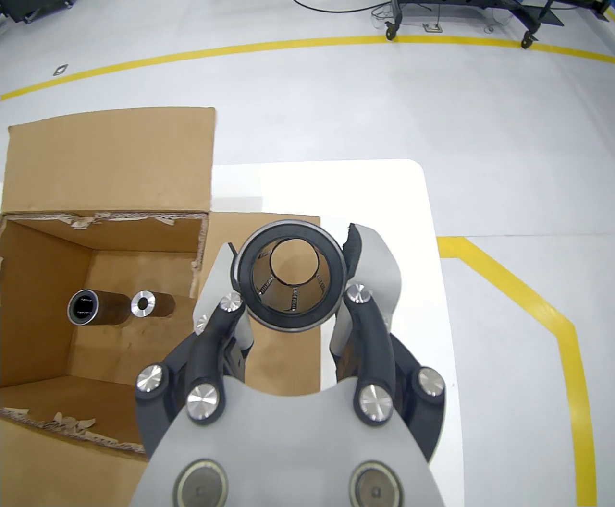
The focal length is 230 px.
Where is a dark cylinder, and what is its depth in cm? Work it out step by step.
Position in the image: (90, 307)
Opposite edges: (98, 290), (98, 324)
Span in pixels = 324 − 290 = 34 px
Real span ≈ 4.9 cm
Depth = focal length × real span / span in pixels = 230 × 4.9 / 34 = 33.1 cm
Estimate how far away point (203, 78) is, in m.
1.417
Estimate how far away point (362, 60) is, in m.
1.396
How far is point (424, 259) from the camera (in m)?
0.375
